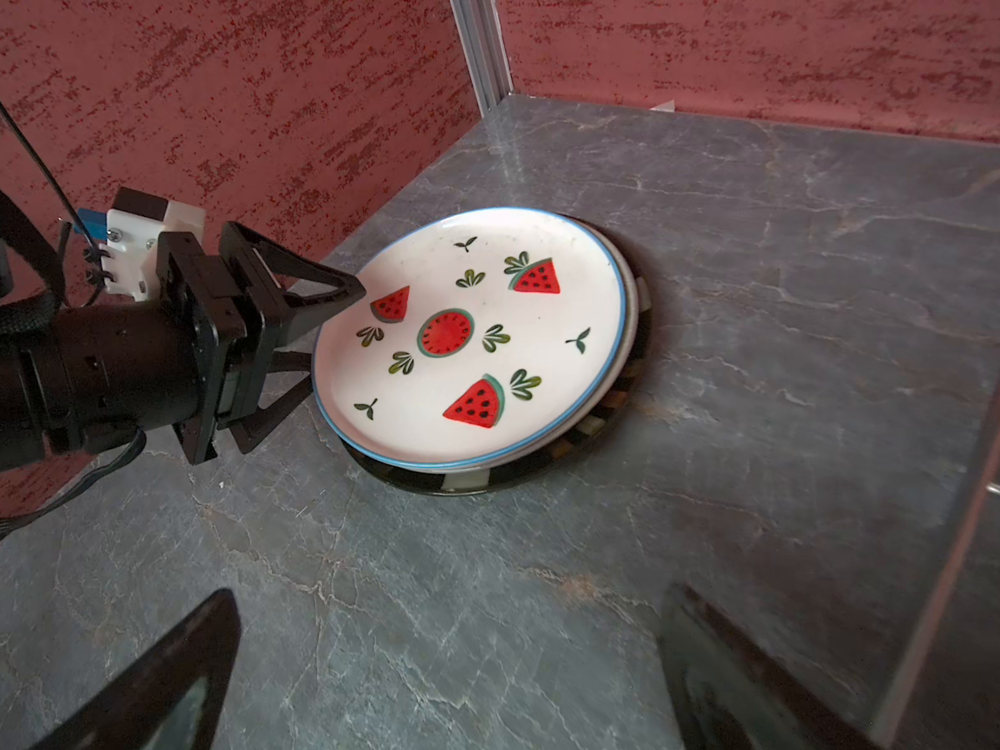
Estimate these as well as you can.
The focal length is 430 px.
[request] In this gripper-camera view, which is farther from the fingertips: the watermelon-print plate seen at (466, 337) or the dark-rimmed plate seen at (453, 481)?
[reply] watermelon-print plate
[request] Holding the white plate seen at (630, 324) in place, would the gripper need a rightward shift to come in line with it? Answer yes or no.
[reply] yes
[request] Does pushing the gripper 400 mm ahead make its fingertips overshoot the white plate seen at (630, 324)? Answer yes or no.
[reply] yes
